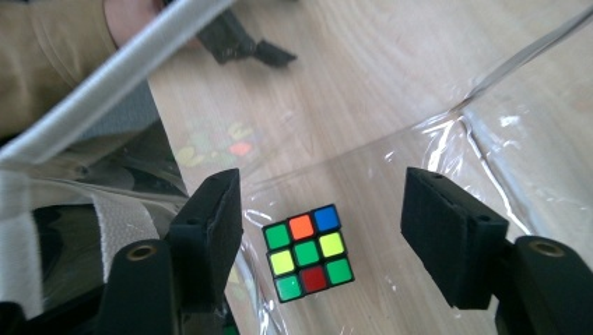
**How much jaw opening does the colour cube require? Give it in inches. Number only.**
2

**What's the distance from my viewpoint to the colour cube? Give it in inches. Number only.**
9

